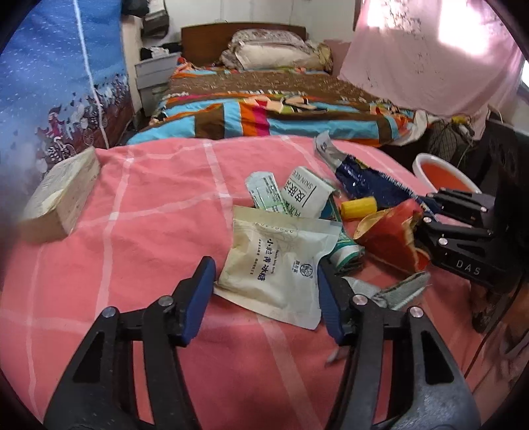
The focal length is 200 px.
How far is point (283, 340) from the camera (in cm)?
9.4
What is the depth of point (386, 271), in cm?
12.0
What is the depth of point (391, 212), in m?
0.10
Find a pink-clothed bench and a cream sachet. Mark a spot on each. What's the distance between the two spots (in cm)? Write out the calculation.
Pink-clothed bench: pixel (149, 205), depth ≈ 16.0 cm
Cream sachet: pixel (276, 264), depth ≈ 11.1 cm
Offset in the image plane ≈ 11.2 cm
Depth offset = 16.0 - 11.1 = 4.9 cm
Straight-line distance = √(offset in the image plane² + depth offset²) = √(11.2² + 4.9²) = 12.2 cm
